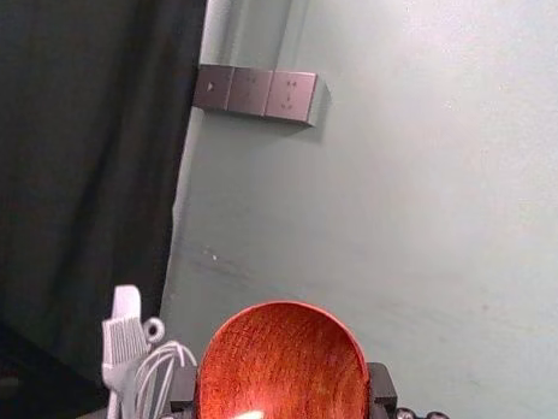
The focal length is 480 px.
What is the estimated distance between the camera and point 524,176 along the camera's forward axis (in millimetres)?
713

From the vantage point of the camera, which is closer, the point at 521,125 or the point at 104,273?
the point at 521,125

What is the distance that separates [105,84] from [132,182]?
193mm

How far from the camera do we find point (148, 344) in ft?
1.173

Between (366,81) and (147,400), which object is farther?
(366,81)

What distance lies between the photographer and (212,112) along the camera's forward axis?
0.970 m

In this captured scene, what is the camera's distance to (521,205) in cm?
71.4

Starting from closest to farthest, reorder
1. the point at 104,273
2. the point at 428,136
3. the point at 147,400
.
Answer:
the point at 147,400
the point at 428,136
the point at 104,273

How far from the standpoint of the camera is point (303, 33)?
0.888m

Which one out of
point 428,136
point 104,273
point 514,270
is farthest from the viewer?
point 104,273

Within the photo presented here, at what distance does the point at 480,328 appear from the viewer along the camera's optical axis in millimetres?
734

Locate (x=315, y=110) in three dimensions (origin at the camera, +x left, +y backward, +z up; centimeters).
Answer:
(-6.4, -85.2, 17.7)

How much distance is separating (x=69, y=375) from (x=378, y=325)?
1.653 feet

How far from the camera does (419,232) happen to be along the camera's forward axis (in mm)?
780

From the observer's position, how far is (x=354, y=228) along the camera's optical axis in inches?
32.61

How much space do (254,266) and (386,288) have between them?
25.6 centimetres

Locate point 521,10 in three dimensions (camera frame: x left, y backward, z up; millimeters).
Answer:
(-360, -725, 297)

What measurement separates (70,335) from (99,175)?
33.2 centimetres

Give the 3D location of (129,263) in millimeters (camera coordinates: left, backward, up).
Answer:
(307, -953, -110)

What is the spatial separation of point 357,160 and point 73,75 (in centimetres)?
52.1

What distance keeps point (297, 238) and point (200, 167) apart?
0.268 meters

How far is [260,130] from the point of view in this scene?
3.024 ft

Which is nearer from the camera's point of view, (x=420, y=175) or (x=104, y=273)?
(x=420, y=175)
